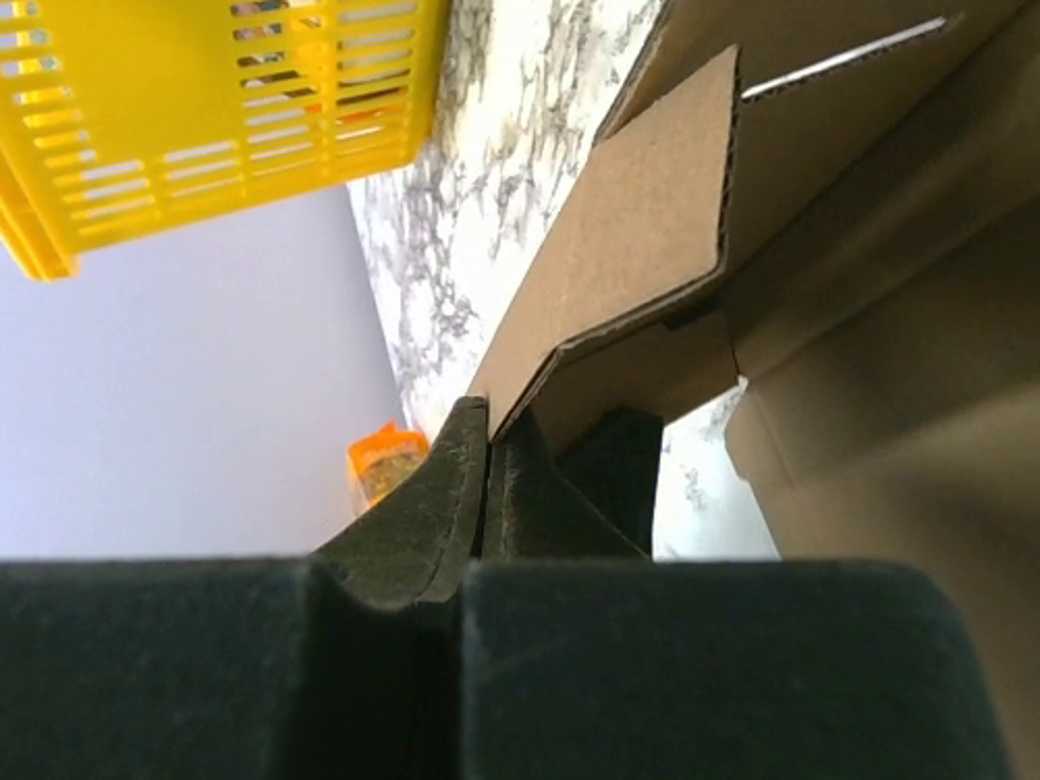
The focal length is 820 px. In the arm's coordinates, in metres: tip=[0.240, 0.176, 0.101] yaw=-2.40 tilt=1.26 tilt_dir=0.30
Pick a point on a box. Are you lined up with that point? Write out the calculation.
Box: pixel (885, 187)
Spot straight below the gripper: (883, 343)
Gap right in the picture ≈ -0.006 m
Gap up in the picture ≈ 0.034 m
Picture right, in the arm's axes = (cos(yaw), sin(yaw)) = (cos(-2.40), sin(-2.40)) = (-0.737, -0.675)
Picture up, in the arm's axes = (-sin(yaw), cos(yaw)) = (0.675, -0.737)
Move = gap right × picture right + gap up × picture up = -0.006 × (-0.737, -0.675) + 0.034 × (0.675, -0.737) = (0.027, -0.021) m
Target = tip + move = (0.240, 0.176) + (0.027, -0.021) = (0.267, 0.155) m
Length of the move = √(0.027² + (-0.021)²) = 0.034 m
Lined up (within 0.02 m)? 0.034 ≥ 0.02, so no
